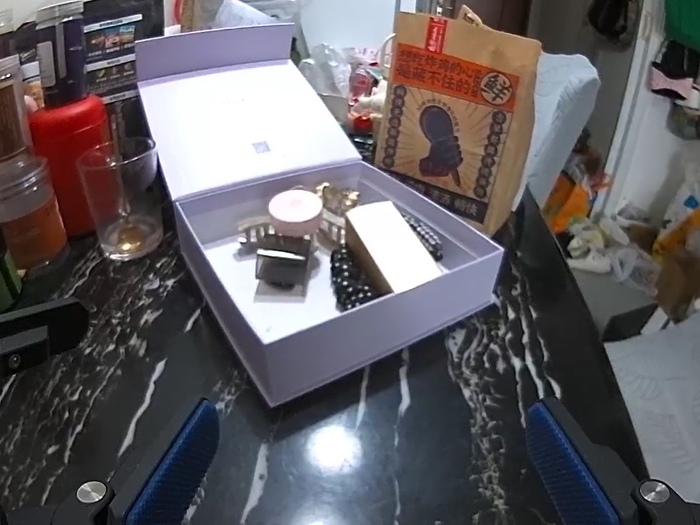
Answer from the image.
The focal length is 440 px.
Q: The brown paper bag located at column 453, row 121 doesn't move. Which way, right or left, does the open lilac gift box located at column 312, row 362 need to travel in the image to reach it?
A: Right
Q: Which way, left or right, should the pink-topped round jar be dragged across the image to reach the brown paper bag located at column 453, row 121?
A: Right
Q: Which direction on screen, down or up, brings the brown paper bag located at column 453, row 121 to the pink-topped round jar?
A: Down
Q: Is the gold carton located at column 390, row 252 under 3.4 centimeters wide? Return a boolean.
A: False
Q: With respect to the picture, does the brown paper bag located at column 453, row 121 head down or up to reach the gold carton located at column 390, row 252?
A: Down
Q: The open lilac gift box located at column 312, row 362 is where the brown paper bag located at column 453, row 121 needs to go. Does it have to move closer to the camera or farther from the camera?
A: Closer
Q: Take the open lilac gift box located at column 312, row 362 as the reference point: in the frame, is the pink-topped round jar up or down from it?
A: Up
